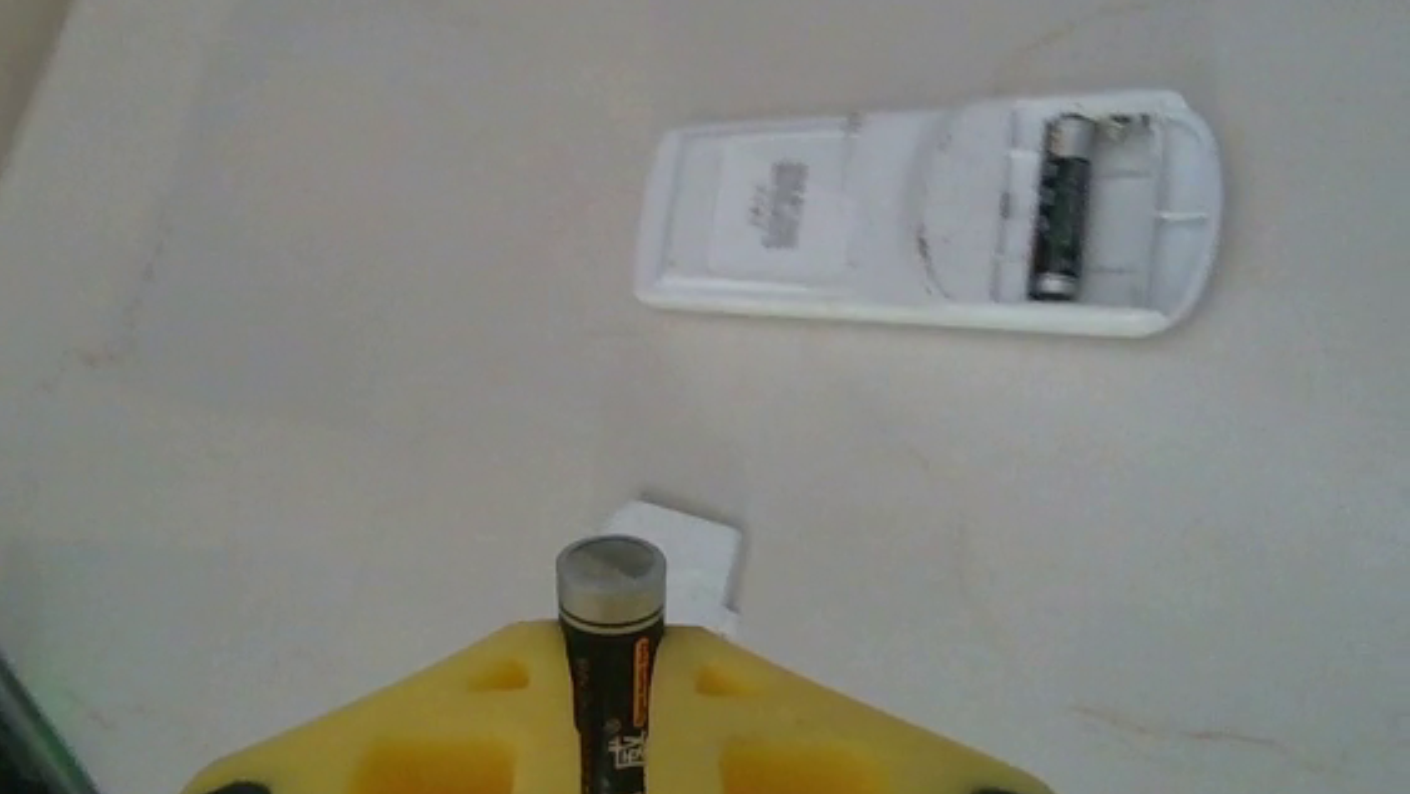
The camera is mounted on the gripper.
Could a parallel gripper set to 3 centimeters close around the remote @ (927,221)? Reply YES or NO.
NO
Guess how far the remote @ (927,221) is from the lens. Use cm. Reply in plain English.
The remote @ (927,221) appears at a camera distance of 23.7 centimeters.
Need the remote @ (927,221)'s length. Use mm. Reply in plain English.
The maximum extent of the remote @ (927,221) is roughly 145 millimeters.
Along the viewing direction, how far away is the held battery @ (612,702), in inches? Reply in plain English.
From the lens, the held battery @ (612,702) is about 3.5 inches away.
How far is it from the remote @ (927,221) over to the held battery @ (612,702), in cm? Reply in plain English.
The direct distance between the remote @ (927,221) and the held battery @ (612,702) works out to 17.7 centimeters.
